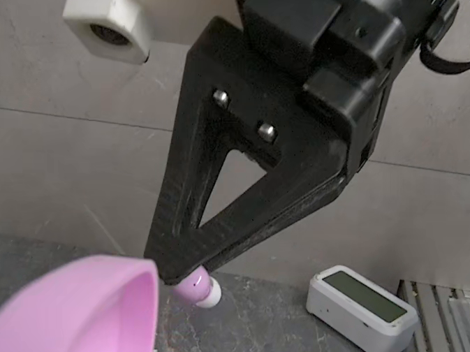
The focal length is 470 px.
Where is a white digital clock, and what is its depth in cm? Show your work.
Pixel: (373, 318)
Edges: (315, 276), (408, 344)
Size in pixels = sqrt((408 - 315)^2 + (344 - 276)^2) = 115 px
Real size ≈ 14.3 cm
Distance from the camera = focal length * real size / size in pixels = 470 * 14.3 / 115 = 58.4 cm
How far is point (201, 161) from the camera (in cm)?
18.3
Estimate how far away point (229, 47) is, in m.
0.168
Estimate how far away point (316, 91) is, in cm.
14.6
